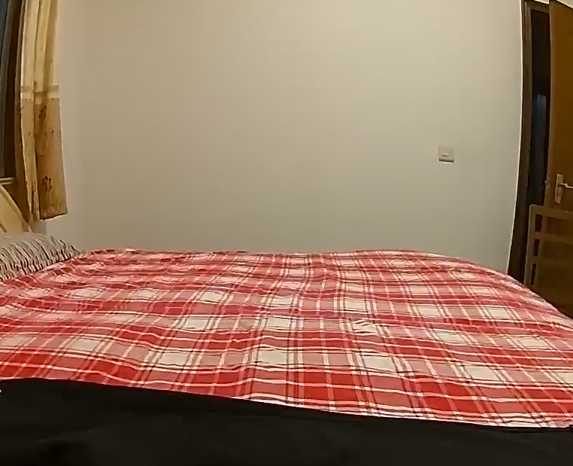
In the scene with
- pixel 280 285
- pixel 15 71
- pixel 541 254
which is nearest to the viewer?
pixel 280 285

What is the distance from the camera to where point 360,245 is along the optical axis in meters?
2.476

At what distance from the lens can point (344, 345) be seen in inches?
29.00

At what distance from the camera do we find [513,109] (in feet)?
7.776

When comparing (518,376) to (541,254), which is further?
(541,254)

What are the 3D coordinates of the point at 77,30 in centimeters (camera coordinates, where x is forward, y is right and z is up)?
(237.7, -121.5, 127.0)

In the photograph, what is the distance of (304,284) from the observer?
1188 mm

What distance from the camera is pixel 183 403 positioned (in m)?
0.537

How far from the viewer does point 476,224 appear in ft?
8.044

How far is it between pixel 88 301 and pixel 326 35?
1.967 m

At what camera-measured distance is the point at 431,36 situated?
2350mm

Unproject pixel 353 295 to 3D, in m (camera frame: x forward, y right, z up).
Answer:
(1.068, 0.156, -0.144)

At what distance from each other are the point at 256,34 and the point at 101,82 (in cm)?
89.2

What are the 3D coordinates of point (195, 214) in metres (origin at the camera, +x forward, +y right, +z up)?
(2.486, -0.488, 0.108)

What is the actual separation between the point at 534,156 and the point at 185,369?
2.370 metres

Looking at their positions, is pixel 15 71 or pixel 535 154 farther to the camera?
pixel 535 154

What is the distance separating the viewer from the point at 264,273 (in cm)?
129.7

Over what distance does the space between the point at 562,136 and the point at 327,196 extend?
1.345m

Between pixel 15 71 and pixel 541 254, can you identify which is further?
pixel 541 254

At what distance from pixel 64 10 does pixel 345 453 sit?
271.8 centimetres

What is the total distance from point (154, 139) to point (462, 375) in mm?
2191

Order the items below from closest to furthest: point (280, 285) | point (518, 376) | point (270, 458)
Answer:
point (270, 458) → point (518, 376) → point (280, 285)

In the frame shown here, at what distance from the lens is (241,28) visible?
7.809 ft
